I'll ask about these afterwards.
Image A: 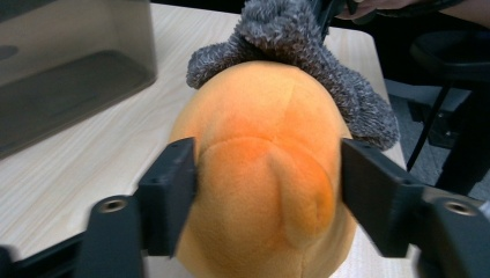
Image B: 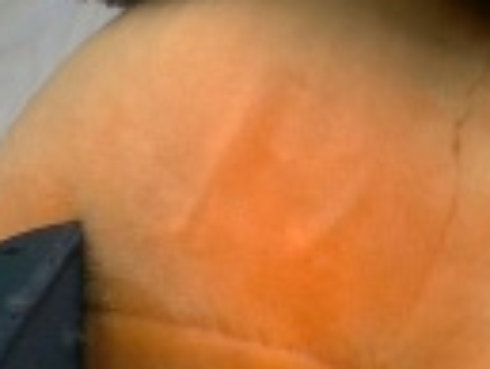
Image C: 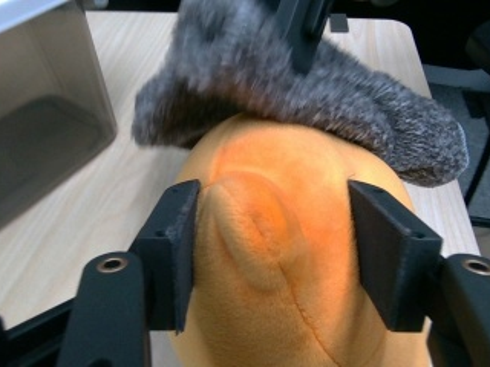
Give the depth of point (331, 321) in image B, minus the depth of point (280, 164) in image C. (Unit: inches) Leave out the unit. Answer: -1.1
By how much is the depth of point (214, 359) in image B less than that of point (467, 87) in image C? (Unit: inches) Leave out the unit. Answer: 48.5
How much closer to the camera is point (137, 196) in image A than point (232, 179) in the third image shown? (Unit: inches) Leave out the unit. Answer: 1.0
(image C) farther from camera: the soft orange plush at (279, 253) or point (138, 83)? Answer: point (138, 83)
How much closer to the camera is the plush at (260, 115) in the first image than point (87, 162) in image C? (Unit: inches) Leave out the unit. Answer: 7.3
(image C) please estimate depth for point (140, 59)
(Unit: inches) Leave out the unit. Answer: 14.7
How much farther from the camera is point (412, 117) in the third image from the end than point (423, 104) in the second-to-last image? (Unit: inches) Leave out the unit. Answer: 47.1
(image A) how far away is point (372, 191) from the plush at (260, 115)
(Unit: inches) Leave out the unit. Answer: 1.7
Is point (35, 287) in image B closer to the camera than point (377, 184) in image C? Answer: yes
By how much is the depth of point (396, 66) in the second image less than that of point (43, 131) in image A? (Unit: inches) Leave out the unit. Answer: 5.7
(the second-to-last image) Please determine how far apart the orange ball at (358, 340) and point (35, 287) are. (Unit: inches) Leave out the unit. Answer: 1.3
